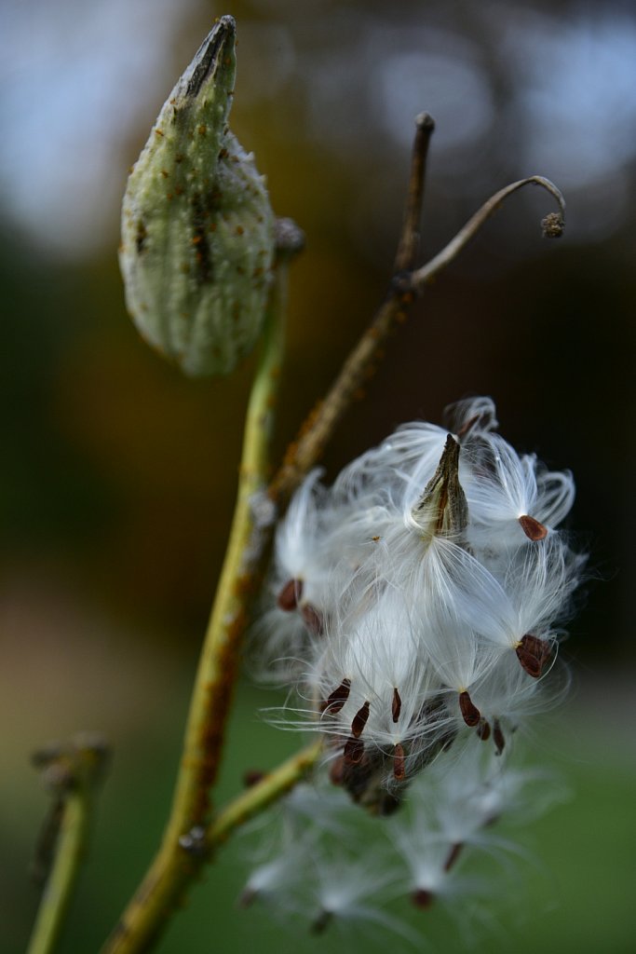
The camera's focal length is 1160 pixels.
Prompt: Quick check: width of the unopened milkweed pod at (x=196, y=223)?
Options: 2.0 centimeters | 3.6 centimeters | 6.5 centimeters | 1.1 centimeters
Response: 3.6 centimeters

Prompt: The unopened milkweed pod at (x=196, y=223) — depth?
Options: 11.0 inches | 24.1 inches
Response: 11.0 inches

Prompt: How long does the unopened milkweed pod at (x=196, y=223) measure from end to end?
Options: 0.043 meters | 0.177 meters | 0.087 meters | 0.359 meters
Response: 0.087 meters

